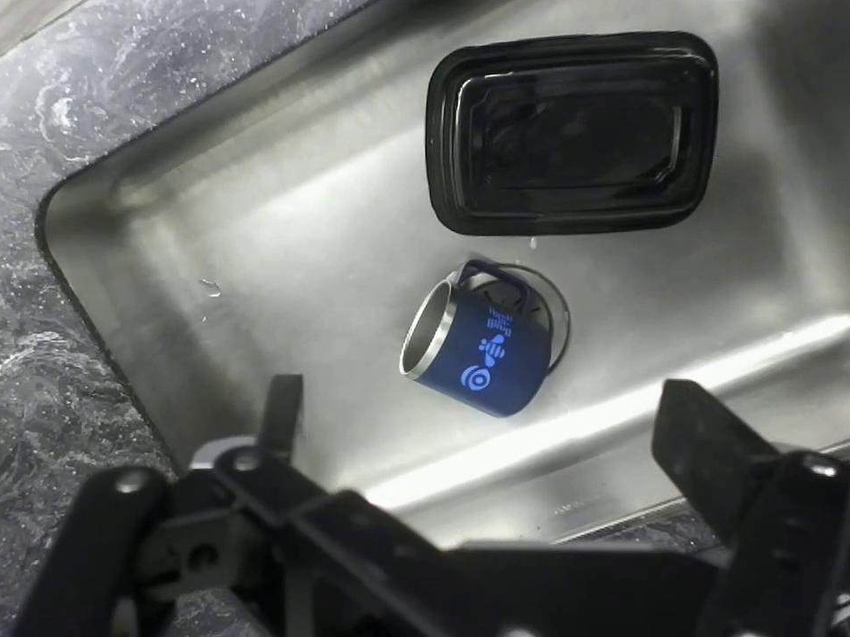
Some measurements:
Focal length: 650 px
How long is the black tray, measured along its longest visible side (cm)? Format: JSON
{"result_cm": 21.4}
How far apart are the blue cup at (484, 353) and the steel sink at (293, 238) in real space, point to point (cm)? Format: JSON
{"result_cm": 19.5}
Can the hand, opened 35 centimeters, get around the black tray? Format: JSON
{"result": true}
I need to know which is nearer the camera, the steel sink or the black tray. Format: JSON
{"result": "black tray"}
